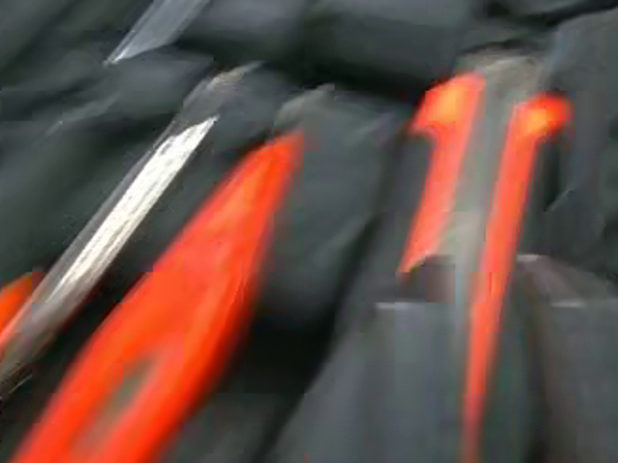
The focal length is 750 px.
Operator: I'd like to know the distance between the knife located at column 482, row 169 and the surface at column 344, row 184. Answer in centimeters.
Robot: 2.7 centimeters.
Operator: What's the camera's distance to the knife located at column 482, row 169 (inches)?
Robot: 5.7 inches.
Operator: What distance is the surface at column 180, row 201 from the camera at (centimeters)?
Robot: 15.3 centimeters.
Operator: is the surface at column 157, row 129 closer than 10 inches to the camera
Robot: Yes.
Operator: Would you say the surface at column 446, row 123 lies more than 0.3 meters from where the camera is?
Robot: No.
